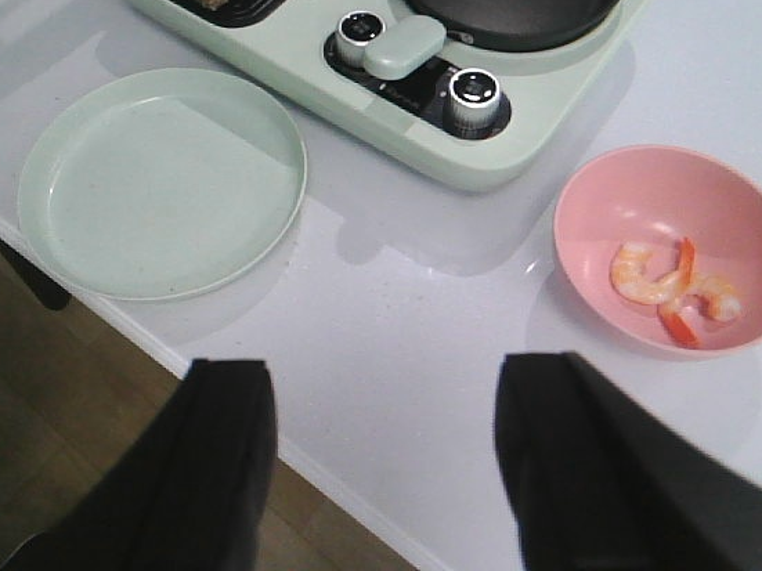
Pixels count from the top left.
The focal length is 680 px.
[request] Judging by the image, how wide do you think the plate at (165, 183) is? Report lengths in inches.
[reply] 7.2 in
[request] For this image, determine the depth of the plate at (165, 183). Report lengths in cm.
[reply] About 46.1 cm from the camera.
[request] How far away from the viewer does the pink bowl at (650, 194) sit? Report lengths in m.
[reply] 0.426 m from the camera.
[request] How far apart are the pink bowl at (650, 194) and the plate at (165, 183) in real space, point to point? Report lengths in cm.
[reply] Around 31.5 cm, point to point.
